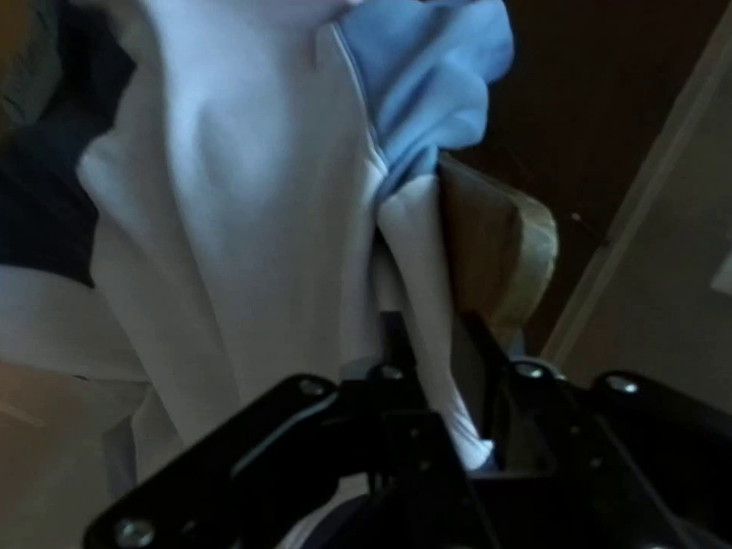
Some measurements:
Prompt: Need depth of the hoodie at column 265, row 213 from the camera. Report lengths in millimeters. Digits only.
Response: 361

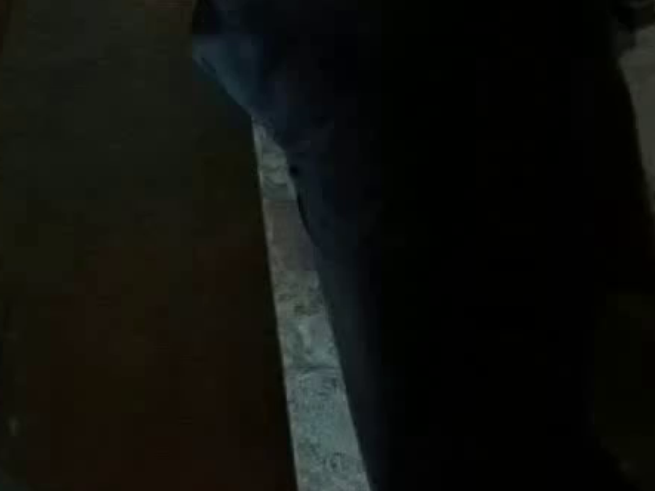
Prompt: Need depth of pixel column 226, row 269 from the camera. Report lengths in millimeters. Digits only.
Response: 1211

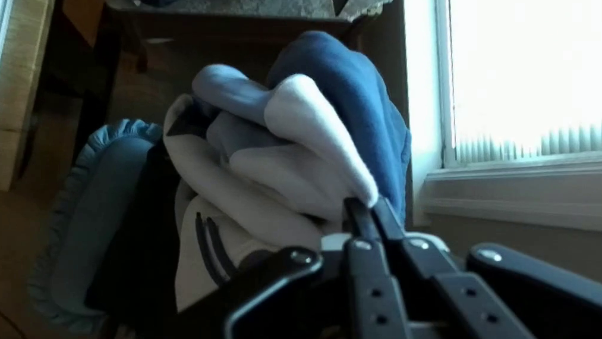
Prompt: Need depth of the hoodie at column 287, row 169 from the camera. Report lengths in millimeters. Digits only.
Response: 180

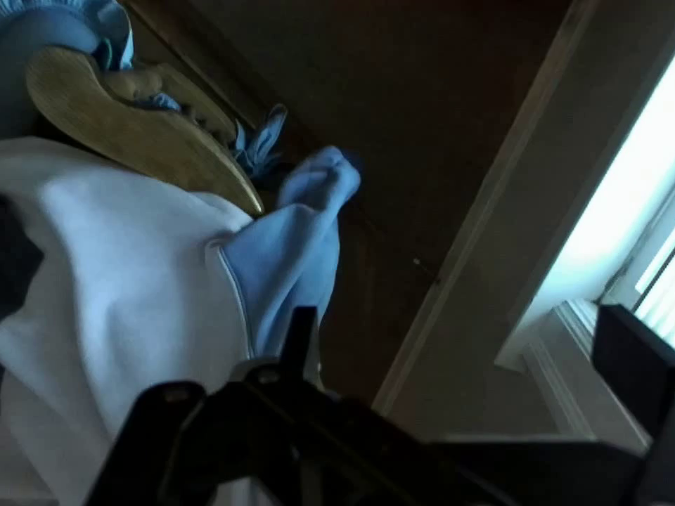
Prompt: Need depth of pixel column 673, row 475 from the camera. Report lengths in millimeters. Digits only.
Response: 73

